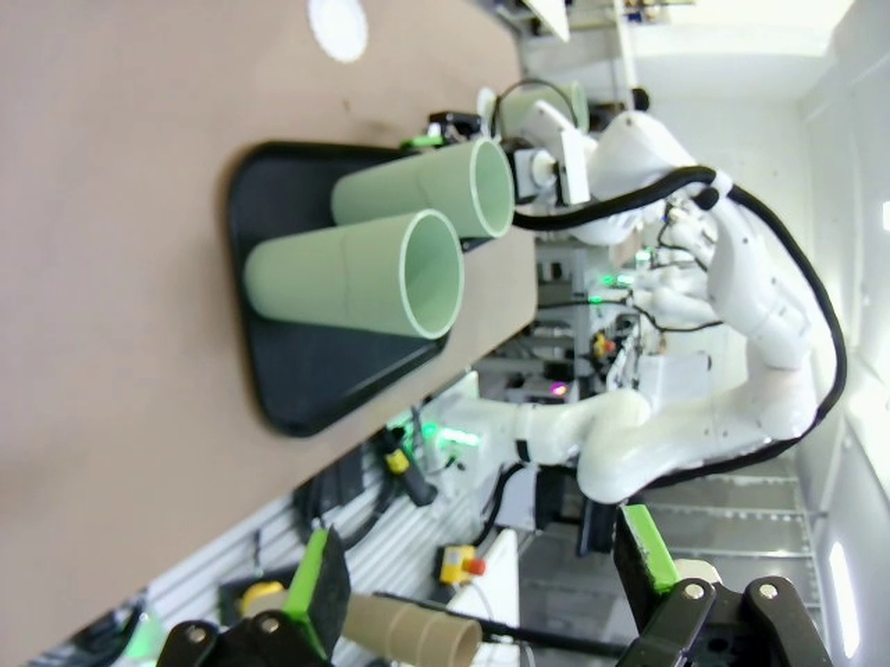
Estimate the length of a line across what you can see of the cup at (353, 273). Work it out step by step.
True span: about 7.2 cm
Edges: (345, 226), (364, 329)
Apparent span = sqrt((364 - 345)^2 + (329 - 226)^2) = 105 px
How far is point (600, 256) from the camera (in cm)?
224.1
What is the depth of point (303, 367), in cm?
45.2
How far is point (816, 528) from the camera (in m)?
3.399
